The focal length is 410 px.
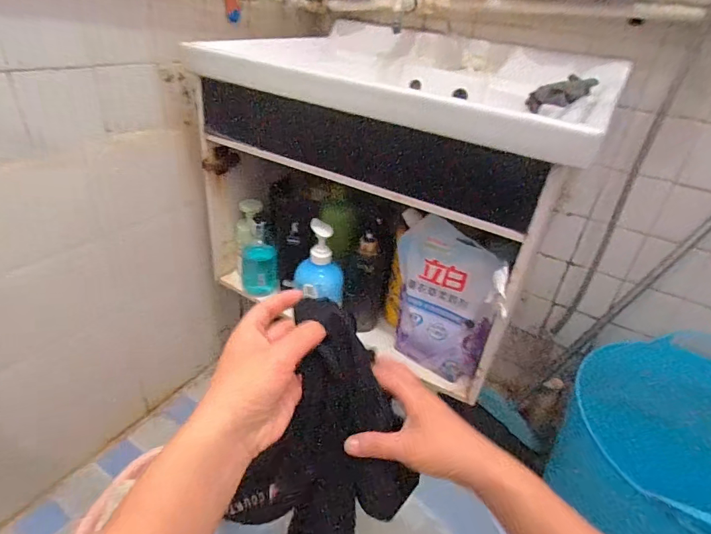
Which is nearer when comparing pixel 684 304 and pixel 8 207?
pixel 8 207

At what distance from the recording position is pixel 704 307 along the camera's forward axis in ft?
2.771

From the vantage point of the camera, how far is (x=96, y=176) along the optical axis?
679mm

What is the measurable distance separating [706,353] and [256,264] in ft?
3.024

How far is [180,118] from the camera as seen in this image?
2.528 feet

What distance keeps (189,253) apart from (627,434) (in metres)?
0.968

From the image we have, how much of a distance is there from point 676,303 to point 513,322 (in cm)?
34.2

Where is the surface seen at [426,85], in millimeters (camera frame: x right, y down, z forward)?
(138, -353, 805)

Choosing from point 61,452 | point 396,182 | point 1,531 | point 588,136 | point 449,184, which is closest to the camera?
point 588,136

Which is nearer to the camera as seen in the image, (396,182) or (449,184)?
(449,184)

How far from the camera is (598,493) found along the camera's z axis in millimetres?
839

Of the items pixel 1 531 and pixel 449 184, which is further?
pixel 1 531

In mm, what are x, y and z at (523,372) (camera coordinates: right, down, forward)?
(433, 272, 1070)

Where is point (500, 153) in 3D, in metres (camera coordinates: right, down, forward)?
(0.168, -0.131, 0.479)

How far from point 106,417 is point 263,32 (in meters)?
0.891

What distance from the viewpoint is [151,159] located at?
75.9cm

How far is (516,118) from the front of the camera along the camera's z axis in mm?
448

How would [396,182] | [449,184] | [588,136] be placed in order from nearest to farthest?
1. [588,136]
2. [449,184]
3. [396,182]

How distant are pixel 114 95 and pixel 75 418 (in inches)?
24.47

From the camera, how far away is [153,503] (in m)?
0.218

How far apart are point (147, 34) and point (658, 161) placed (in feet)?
3.183

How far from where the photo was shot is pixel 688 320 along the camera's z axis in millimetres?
874

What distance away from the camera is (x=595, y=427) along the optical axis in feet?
2.804
